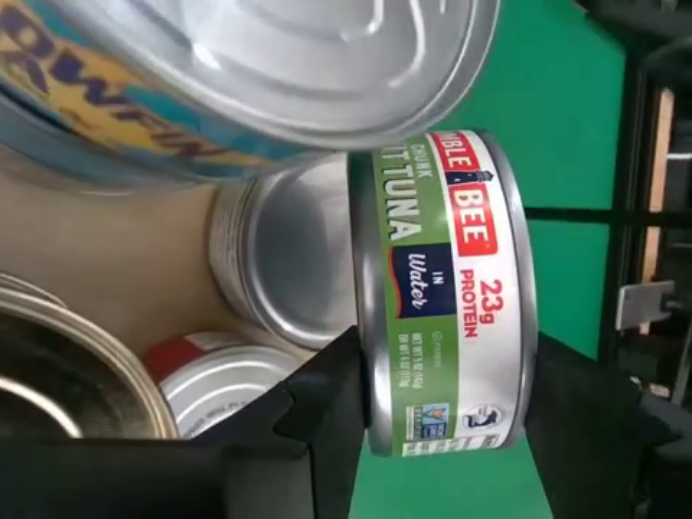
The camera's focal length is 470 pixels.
Measured from the camera, the green-labelled tuna tin at <447, 290> is 9cm away.
The real-world distance between the spot at <564, 278> and the green-labelled tuna tin at <447, 290> is approximately 41cm.
The estimated depth of the spot at <590, 413> from the camera is 6cm.
